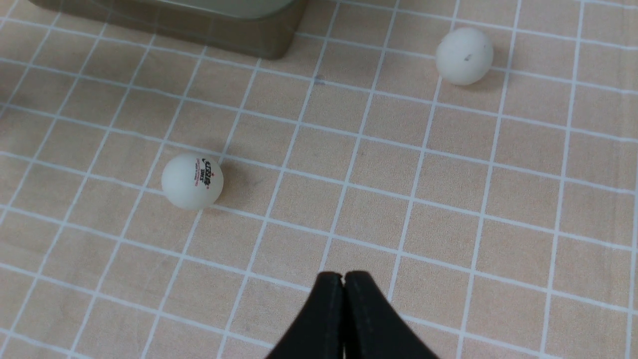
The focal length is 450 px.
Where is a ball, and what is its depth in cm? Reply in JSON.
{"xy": [466, 49], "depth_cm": 31.0}
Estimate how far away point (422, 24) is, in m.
0.365
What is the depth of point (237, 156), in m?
0.336
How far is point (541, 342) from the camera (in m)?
0.276
